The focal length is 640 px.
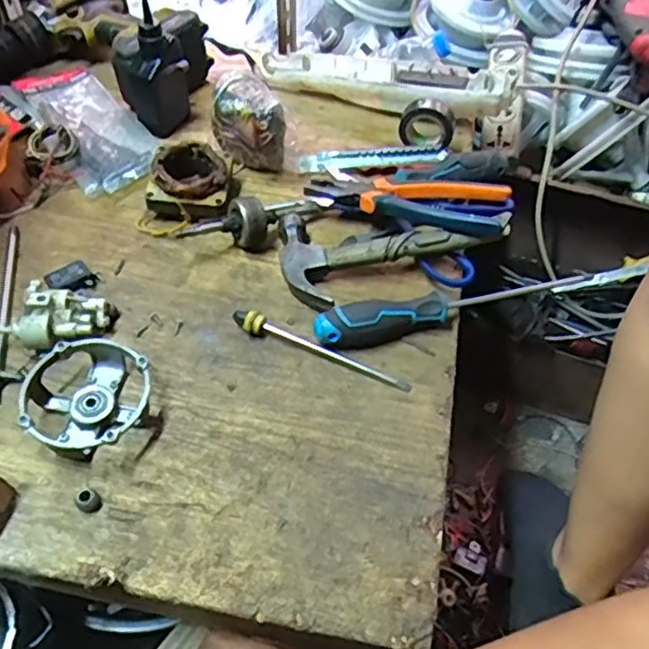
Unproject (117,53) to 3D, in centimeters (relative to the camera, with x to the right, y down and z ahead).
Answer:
(-21.9, -28.6, 67.9)

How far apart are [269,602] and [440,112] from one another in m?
0.495

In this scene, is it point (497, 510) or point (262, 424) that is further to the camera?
point (497, 510)

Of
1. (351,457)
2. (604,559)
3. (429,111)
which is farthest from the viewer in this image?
(429,111)

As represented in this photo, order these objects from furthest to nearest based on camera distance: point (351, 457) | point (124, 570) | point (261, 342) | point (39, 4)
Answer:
point (39, 4) > point (261, 342) > point (351, 457) > point (124, 570)

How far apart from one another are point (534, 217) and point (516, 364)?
190mm

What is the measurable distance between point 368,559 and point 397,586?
2.5 centimetres

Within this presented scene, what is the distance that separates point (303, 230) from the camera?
23.61 inches

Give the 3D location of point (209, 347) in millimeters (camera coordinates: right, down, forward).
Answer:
(-96, 19, 537)

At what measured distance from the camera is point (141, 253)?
0.597 meters

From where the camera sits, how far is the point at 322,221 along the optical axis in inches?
24.69

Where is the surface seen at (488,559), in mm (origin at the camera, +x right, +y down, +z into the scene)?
(189, 271, 741)

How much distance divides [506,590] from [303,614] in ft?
1.212

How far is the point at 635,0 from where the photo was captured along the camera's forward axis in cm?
77.1

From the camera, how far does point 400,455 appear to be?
1.585ft

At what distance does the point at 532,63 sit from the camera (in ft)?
2.771

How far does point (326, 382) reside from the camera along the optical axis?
52.4 centimetres

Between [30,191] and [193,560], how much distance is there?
0.414 meters

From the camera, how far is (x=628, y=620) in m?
0.335

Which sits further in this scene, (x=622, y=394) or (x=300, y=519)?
(x=622, y=394)

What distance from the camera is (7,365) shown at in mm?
516

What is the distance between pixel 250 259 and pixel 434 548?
30.2 centimetres

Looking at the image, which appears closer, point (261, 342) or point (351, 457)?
point (351, 457)
